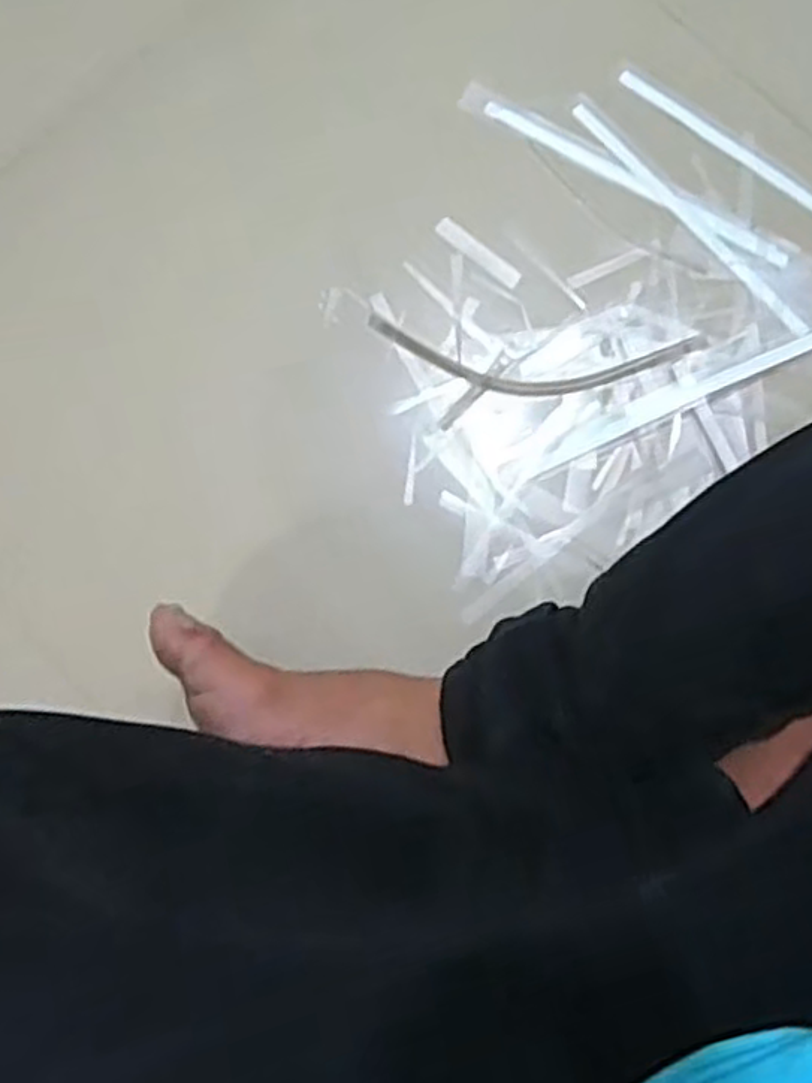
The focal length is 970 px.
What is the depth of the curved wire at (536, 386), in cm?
64.4
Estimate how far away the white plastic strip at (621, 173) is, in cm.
67.3
